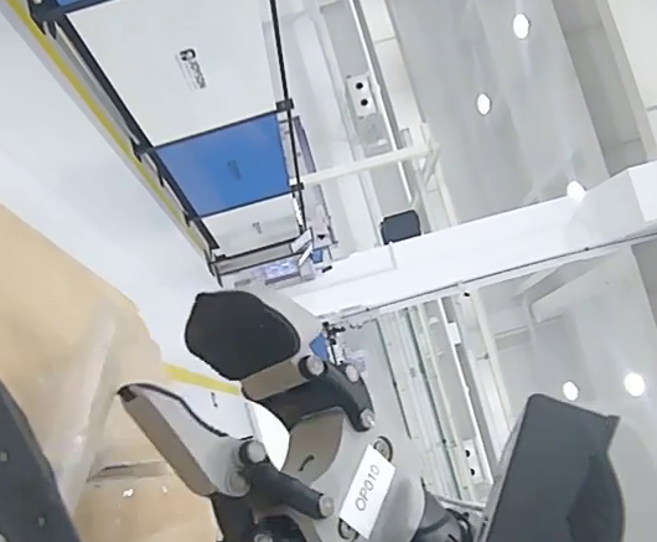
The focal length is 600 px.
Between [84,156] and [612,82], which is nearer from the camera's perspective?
[84,156]

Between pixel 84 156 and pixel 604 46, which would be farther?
pixel 604 46

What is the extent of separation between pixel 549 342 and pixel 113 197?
539.8 cm

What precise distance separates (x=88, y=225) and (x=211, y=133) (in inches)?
57.02

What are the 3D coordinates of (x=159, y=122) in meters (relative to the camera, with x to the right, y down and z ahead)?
(-1.022, -0.887, 3.771)

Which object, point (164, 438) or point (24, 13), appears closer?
point (164, 438)

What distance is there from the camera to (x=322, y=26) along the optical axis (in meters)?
6.80

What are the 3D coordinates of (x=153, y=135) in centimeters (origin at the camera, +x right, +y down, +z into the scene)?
(-108.9, -82.9, 386.3)

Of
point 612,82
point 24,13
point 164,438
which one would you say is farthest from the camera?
point 612,82

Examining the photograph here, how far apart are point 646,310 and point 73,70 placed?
511.0 cm

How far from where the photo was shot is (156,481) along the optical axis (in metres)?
0.29

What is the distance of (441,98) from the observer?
23.444ft

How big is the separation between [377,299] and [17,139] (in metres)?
4.34

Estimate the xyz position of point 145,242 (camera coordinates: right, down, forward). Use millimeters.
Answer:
(-1103, -171, 3653)

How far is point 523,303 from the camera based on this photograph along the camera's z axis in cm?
719.7

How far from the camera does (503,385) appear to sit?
7.08 m

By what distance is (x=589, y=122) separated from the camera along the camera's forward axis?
5.68 metres

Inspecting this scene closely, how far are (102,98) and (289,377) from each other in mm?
3596

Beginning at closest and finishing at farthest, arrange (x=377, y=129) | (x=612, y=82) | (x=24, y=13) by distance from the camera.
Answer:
1. (x=24, y=13)
2. (x=612, y=82)
3. (x=377, y=129)

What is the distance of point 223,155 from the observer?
14.176 feet

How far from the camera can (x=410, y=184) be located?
7.23 metres

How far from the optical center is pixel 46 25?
110.60 inches

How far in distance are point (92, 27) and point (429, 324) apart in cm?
543.8
